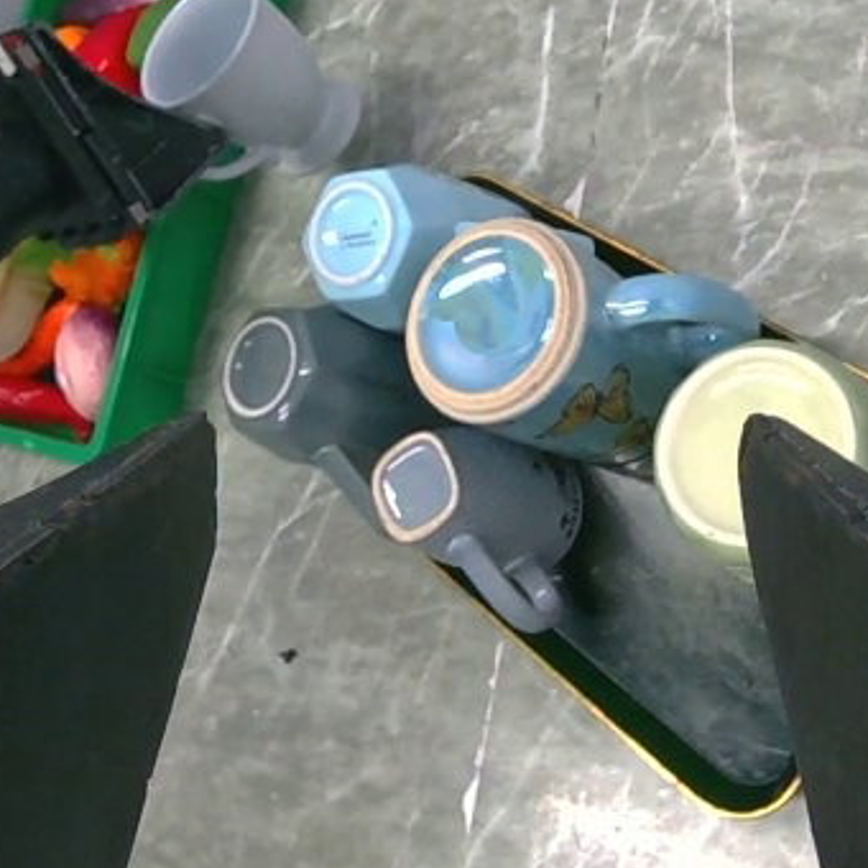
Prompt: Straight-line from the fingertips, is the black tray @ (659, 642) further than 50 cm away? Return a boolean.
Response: false

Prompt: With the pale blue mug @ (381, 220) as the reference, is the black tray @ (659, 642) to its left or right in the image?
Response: right

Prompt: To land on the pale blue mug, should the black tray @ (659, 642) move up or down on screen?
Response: up

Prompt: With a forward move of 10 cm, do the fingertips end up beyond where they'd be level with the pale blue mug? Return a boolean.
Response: false

